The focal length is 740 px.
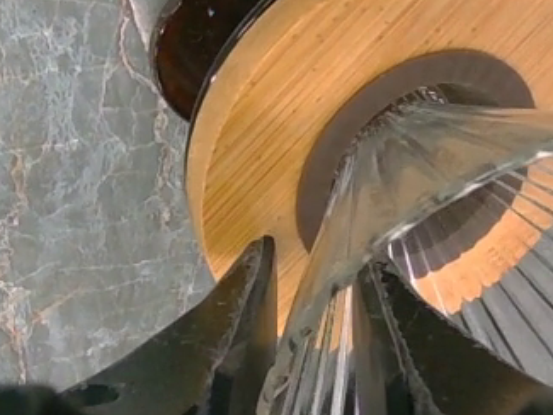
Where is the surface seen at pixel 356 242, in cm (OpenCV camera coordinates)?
(1.5, 0.6, 13.5)

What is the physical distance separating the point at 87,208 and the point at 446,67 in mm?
147

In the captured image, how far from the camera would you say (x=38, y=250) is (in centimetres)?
25.4

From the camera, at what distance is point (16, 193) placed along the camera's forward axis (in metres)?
0.24

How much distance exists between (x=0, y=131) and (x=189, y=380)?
0.566ft

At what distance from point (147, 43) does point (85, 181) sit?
0.05m

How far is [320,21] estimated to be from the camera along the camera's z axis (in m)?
0.13

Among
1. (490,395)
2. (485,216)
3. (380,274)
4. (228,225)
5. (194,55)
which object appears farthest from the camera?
(194,55)

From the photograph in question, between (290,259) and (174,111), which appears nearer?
(290,259)

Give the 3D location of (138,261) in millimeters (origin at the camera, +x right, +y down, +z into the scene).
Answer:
(-49, 19, 267)

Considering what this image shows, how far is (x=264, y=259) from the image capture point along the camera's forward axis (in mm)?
130

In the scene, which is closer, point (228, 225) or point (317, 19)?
point (317, 19)

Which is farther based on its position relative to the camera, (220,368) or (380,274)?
(380,274)

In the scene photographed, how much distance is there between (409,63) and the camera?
141 millimetres

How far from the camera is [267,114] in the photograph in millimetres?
136

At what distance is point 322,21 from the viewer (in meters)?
0.13

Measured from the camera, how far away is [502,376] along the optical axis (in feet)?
0.26

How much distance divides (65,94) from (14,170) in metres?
0.03

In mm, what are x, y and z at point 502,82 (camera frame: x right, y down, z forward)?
(48, -27, 153)

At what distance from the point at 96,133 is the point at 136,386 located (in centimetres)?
17.3

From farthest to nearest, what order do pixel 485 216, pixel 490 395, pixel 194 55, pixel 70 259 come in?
pixel 70 259, pixel 194 55, pixel 485 216, pixel 490 395

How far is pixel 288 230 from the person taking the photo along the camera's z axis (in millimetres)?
155
